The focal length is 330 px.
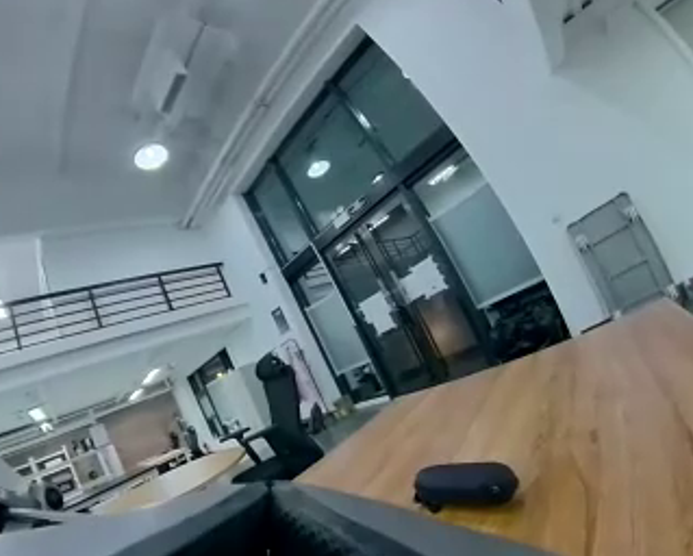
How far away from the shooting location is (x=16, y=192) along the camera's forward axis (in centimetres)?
291.1

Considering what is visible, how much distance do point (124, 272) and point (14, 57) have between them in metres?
3.279

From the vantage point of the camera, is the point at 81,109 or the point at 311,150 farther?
the point at 311,150

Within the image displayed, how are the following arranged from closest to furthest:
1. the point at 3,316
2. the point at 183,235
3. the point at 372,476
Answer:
1. the point at 372,476
2. the point at 3,316
3. the point at 183,235

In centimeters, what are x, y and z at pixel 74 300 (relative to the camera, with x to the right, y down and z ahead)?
(-377.2, 22.4, 365.2)

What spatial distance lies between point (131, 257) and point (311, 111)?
353.0 cm

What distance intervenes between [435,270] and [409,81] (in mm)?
2201

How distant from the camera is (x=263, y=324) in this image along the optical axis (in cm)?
520.1

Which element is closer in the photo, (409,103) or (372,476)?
(372,476)

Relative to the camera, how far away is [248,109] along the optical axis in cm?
415.6

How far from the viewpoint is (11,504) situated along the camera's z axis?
9.8cm

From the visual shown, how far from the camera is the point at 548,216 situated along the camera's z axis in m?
2.880

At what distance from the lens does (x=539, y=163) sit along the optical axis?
2.840m

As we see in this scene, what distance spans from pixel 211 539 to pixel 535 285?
12.392ft

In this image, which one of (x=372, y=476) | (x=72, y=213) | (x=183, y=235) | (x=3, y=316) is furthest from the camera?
(x=183, y=235)

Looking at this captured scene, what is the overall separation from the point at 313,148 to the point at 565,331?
12.410ft

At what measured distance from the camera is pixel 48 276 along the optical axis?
11.486ft

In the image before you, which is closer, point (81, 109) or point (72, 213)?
point (81, 109)

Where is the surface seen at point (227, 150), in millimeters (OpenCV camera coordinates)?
(-1678, -1911, 4545)

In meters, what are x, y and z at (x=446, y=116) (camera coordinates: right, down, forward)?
(1.045, -1.635, 3.289)

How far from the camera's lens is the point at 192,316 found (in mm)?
4694

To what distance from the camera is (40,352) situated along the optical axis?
9.685ft

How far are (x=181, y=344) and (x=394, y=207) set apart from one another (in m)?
3.703
